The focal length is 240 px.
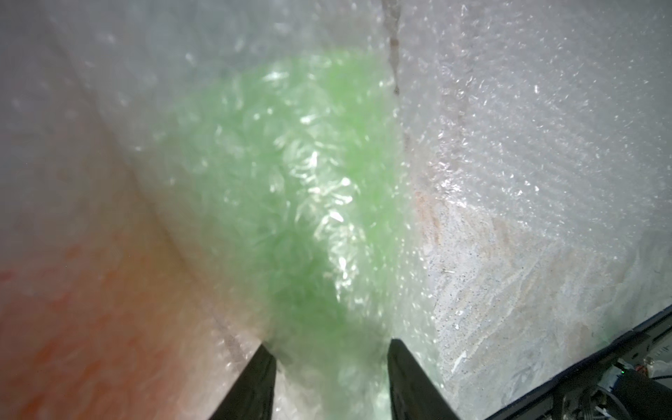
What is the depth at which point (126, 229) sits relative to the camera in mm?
117

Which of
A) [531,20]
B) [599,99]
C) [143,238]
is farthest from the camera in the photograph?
[599,99]

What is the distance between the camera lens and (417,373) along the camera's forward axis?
0.074 metres

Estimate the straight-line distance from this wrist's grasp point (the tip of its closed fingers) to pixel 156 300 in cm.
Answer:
10.0

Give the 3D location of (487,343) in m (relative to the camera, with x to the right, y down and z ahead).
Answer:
(0.152, 0.119, 0.230)

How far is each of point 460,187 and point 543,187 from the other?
98mm

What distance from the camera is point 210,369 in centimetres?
14.3

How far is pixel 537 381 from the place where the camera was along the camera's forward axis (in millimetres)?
273

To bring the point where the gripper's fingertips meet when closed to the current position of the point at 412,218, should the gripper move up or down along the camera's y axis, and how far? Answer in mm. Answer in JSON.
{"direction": "up", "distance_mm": 47}

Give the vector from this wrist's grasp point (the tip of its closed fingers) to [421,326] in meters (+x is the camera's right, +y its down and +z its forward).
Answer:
(0.075, 0.038, 0.100)

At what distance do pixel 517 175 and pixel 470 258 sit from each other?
0.255 ft

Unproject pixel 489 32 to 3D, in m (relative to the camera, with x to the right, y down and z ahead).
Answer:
(0.112, -0.121, 0.167)

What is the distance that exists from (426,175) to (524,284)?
165 mm

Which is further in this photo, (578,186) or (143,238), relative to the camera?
(578,186)

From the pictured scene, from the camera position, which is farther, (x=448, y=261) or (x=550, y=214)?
(x=550, y=214)

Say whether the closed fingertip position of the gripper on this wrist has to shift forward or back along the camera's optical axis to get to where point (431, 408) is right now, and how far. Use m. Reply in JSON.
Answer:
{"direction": "back", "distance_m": 0.033}

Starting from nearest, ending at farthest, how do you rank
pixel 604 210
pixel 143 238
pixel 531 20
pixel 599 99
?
pixel 143 238 < pixel 531 20 < pixel 599 99 < pixel 604 210

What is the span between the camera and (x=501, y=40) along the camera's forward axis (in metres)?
0.171

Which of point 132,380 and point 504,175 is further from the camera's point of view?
point 504,175

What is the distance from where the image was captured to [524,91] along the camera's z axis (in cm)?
18.6

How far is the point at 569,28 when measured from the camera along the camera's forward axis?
0.629ft

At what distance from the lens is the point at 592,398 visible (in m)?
0.296

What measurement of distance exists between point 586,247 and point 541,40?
213 mm

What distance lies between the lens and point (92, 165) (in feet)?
0.356

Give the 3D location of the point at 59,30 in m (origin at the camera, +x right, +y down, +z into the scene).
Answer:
(-0.114, -0.071, 0.098)

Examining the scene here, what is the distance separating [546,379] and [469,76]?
1.104 feet

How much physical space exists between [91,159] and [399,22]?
178 millimetres
